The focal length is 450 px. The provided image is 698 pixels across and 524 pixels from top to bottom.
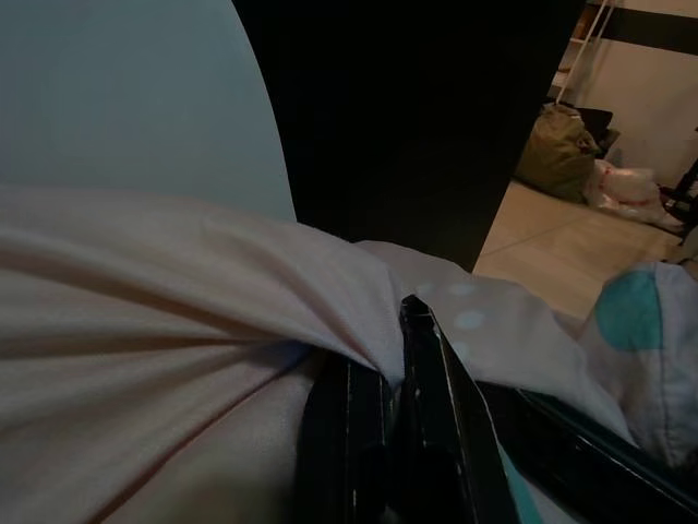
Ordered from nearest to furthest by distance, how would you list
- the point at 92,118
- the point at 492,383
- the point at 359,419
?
1. the point at 359,419
2. the point at 492,383
3. the point at 92,118

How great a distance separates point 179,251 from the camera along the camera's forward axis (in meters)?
0.088

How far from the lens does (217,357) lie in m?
0.087

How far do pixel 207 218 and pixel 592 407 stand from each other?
0.342ft

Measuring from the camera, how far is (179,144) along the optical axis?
33.4 centimetres

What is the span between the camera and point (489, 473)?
66 mm

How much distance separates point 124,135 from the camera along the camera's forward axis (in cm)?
29.7

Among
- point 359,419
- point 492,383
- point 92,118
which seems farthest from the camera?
point 92,118

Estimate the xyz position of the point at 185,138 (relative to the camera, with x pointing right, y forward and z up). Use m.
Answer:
(-0.125, 0.336, 0.093)

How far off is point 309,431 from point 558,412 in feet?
0.225

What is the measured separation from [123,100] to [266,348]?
0.870 feet

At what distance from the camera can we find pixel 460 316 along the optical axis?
0.137 metres

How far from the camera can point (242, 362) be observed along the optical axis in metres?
0.089

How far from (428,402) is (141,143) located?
303 millimetres

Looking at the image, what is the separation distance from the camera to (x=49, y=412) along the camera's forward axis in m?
0.076

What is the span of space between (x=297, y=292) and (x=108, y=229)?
38 millimetres

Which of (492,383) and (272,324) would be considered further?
(492,383)

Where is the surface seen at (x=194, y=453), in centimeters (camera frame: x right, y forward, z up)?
(-2.8, 7.9, -3.4)

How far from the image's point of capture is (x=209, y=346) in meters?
0.087

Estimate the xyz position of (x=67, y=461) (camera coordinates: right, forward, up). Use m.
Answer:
(-0.050, 0.078, -0.035)

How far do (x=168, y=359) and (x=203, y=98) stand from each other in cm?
29.7

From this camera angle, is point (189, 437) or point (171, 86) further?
point (171, 86)

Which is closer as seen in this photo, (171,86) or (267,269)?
(267,269)
